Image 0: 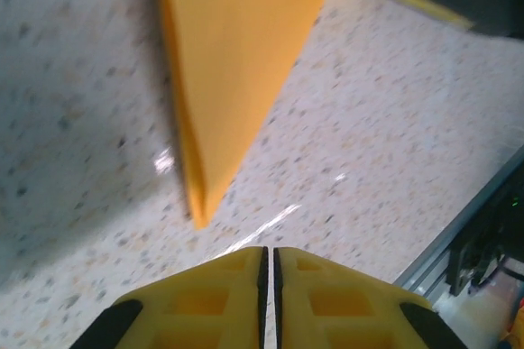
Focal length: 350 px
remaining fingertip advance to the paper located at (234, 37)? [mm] 46
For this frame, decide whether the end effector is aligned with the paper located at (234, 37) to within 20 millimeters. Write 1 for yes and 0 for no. 0
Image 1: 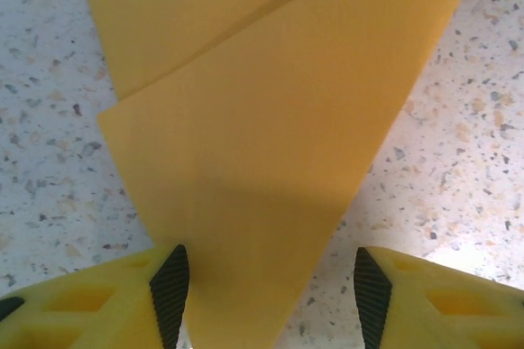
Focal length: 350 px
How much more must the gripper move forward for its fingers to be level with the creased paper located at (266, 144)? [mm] 20
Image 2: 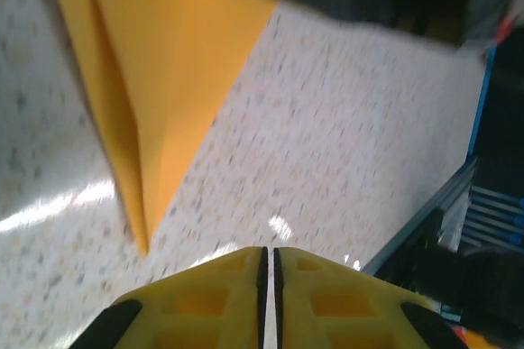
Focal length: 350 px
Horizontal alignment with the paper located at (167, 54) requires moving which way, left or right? left
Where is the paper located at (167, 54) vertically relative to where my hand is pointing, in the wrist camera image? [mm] up: 42
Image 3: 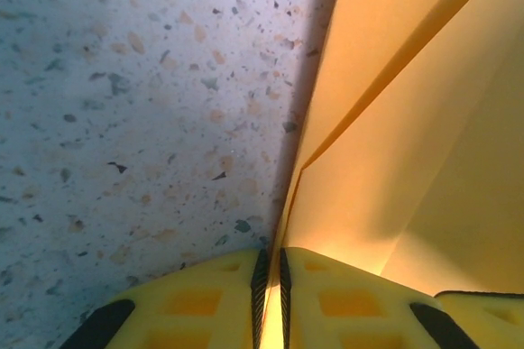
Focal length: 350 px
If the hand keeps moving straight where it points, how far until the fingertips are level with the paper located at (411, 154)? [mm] 27
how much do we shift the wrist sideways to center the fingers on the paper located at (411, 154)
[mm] right: 43
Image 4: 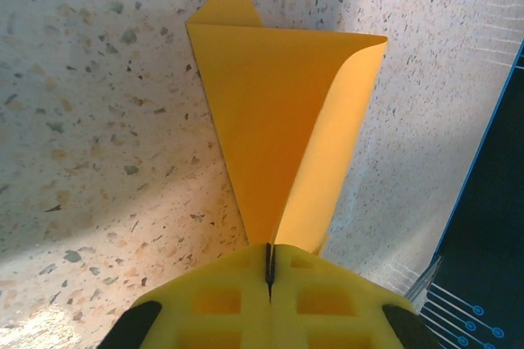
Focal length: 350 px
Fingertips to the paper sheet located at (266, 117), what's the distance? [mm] 41
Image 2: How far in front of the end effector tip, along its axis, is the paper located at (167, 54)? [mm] 53
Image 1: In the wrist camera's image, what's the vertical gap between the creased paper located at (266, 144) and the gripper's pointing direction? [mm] up: 25
